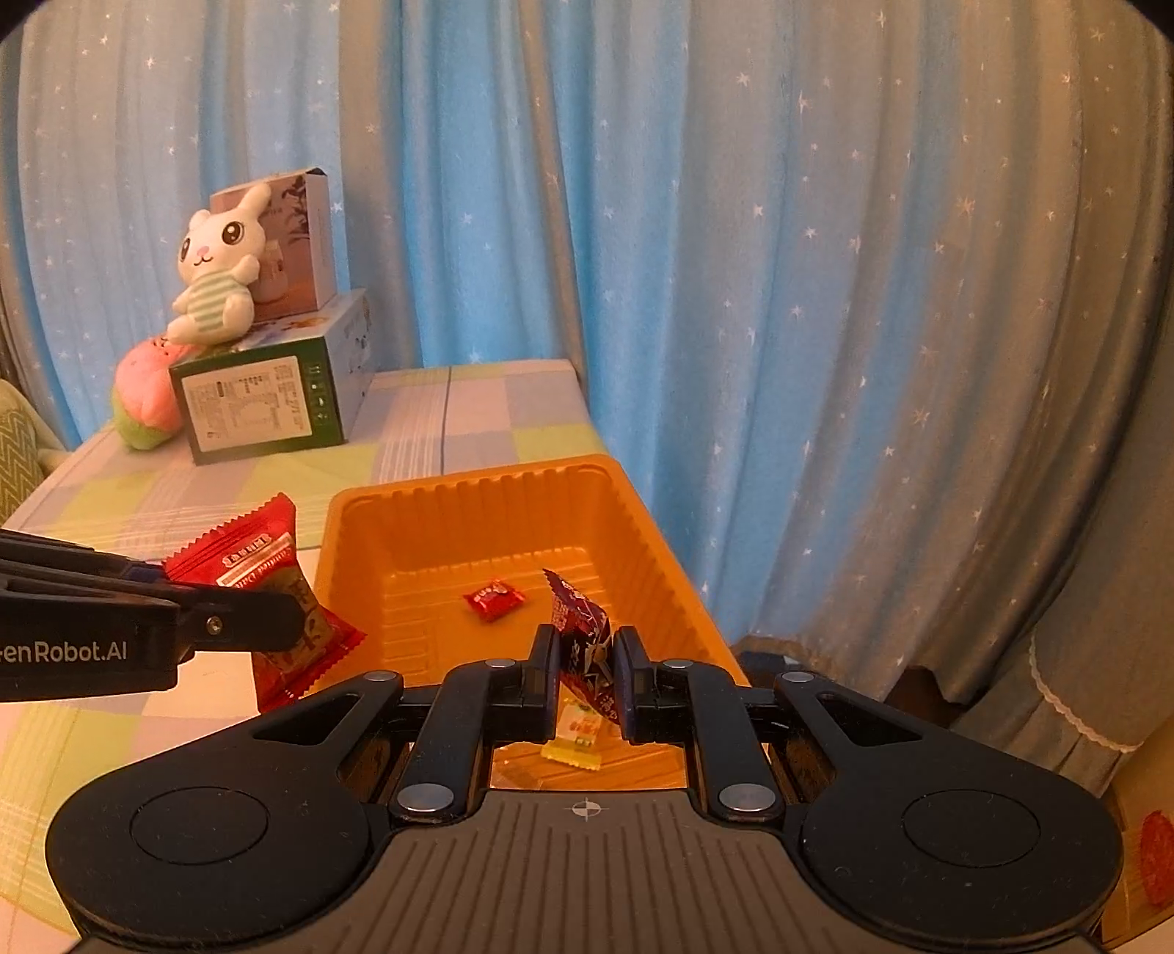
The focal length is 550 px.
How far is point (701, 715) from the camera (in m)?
0.079
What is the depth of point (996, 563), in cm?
94.3
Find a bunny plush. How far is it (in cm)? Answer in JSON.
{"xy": [221, 246], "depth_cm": 45.9}
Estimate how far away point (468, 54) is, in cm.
59.3
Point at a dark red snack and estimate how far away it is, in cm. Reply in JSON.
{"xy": [495, 597], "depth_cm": 36.2}
